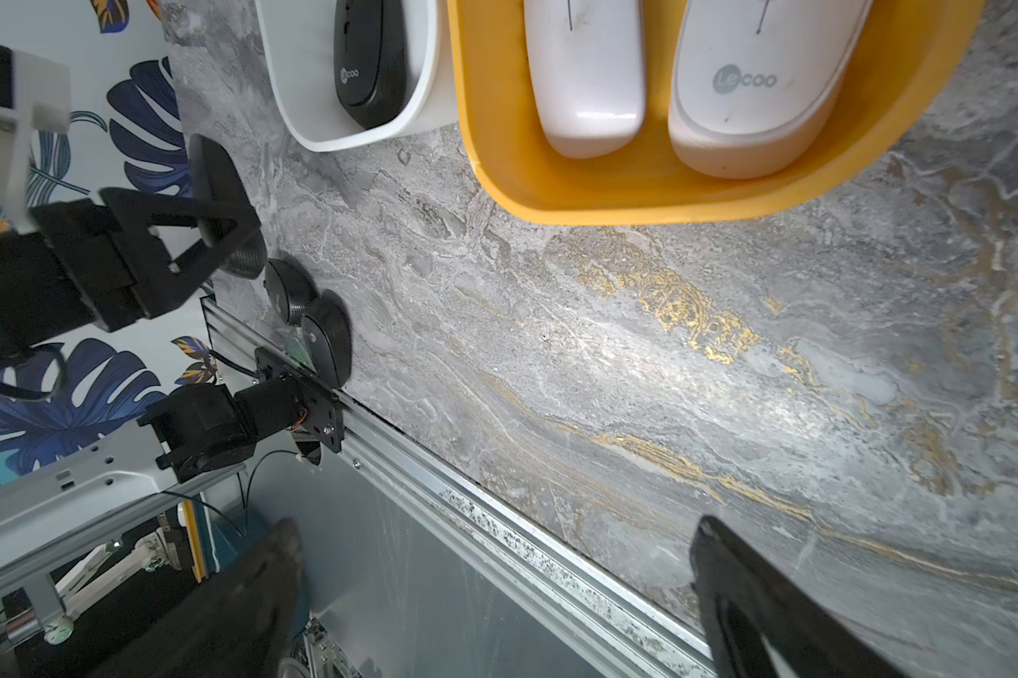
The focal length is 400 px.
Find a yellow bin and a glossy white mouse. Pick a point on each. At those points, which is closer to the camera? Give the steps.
Yellow bin: at (942, 14), depth ≈ 9.5 cm
Glossy white mouse: at (579, 4), depth ≈ 17.4 cm
Compare the depths: 9.5 < 17.4
Answer: yellow bin
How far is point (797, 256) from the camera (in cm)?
17.7
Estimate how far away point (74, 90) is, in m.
0.50
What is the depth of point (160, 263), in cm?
23.3
